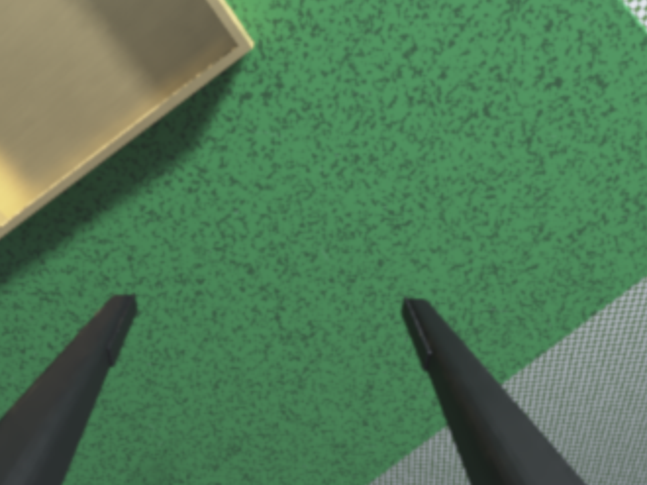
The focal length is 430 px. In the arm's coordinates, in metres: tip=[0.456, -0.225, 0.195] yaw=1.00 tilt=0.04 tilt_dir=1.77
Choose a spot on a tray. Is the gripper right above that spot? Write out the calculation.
Tray: at (18, 32)
Spot straight below the gripper: (265, 172)
Error right in the picture ≈ -0.100 m
Error up in the picture ≈ 0.061 m
Picture right, in the arm's axes = (cos(yaw), sin(yaw)) = (cos(1.00), sin(1.00)) = (0.540, 0.841)
Picture up, in the arm's axes = (-sin(yaw), cos(yaw)) = (-0.841, 0.540)
Move = error right × picture right + error up × picture up = -0.100 × (0.540, 0.841) + 0.061 × (-0.841, 0.540) = (-0.105, -0.051) m
Goal = tip + move = (0.456, -0.225) + (-0.105, -0.051) = (0.351, -0.276) m
Length of the move = √((-0.105)² + (-0.051)²) = 0.117 m
Lined up (within 0.02 m)? 0.117 ≥ 0.02, so no
